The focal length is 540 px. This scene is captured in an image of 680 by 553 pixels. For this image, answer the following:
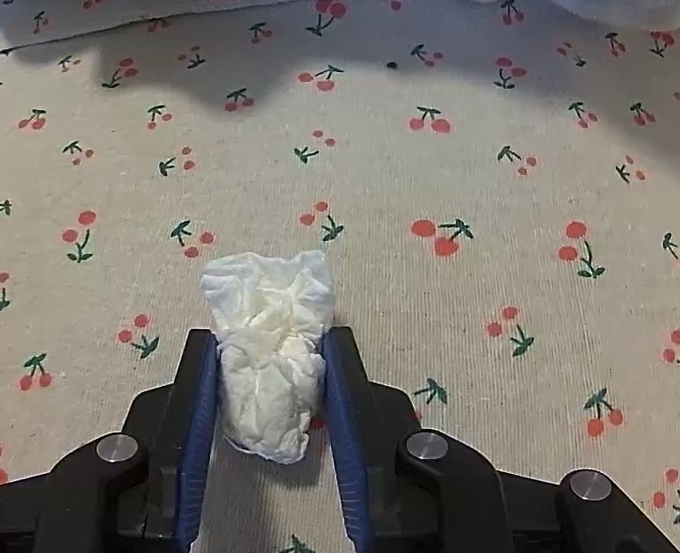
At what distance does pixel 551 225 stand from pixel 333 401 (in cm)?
9.0

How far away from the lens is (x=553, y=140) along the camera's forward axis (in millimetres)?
168

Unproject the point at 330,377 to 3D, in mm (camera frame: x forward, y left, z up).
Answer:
(104, 2, -20)

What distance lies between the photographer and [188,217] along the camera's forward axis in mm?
159

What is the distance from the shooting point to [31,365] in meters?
0.135

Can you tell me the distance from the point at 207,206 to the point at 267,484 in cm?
8.5

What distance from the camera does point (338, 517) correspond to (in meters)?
0.117

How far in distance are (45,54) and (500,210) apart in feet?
0.663

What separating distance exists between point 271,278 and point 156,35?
143mm

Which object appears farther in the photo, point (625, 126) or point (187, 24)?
point (187, 24)

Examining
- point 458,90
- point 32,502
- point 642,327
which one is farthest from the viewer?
point 458,90

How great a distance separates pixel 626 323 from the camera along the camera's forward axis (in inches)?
5.36

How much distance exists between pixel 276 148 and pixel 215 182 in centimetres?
2.3

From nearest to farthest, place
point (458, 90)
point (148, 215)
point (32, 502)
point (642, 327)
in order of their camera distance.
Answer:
1. point (32, 502)
2. point (642, 327)
3. point (148, 215)
4. point (458, 90)

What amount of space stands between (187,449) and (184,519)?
0.041ft

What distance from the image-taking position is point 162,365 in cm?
13.6

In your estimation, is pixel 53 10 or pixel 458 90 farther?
pixel 53 10

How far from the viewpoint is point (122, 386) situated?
0.133 meters

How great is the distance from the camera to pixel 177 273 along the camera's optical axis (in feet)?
0.491

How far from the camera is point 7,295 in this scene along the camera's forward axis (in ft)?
0.479

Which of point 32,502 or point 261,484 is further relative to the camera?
point 261,484

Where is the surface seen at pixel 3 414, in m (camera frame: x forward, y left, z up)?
(0.128, 0.092, -0.042)

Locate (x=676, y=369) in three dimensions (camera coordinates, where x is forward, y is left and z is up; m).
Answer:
(0.128, -0.094, -0.028)
